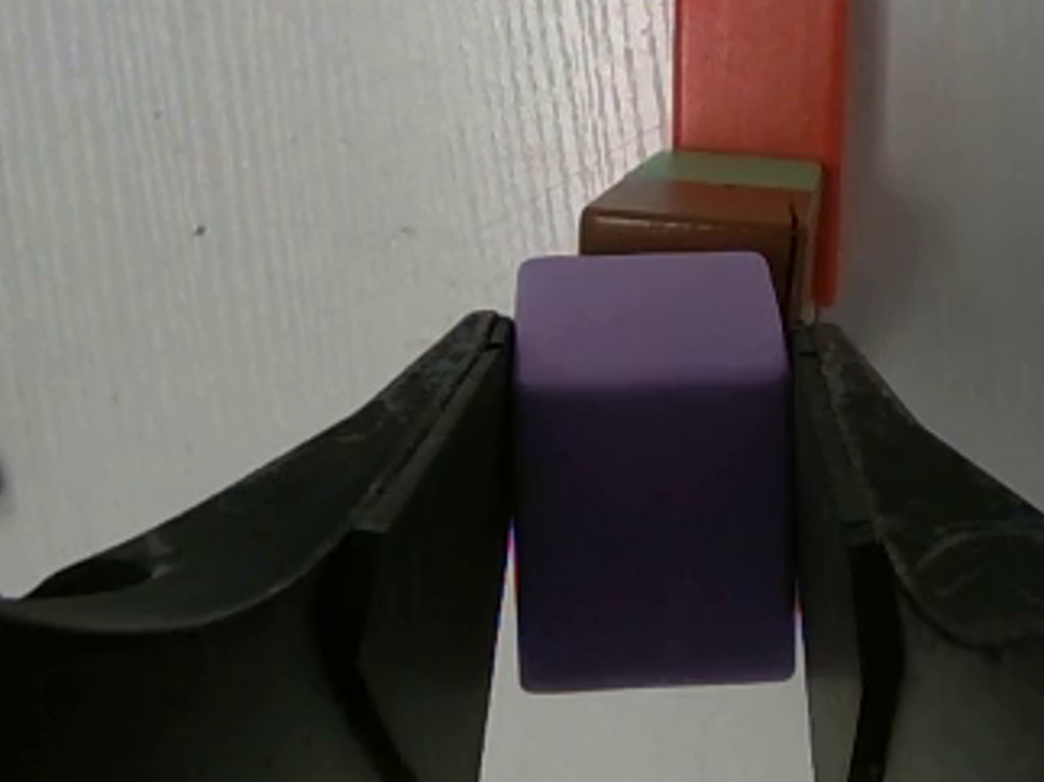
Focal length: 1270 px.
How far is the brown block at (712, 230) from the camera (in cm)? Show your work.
Real size ≈ 2.8 cm
Edges: (606, 196), (796, 258)
Size in the image = √((796 - 606)² + (258 - 196)²) = 200 px
Distance from the camera = focal length · real size / size in the image = 1270 · 2.8 / 200 = 17.8 cm
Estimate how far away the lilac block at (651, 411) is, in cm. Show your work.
Real size ≈ 4.8 cm
Edges: (649, 257), (657, 683)
Size in the image = √((657 - 649)² + (683 - 257)²) = 426 px
Distance from the camera = focal length · real size / size in the image = 1270 · 4.8 / 426 = 14.3 cm
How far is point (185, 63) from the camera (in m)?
0.26
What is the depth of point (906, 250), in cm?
25.0
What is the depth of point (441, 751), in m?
0.10
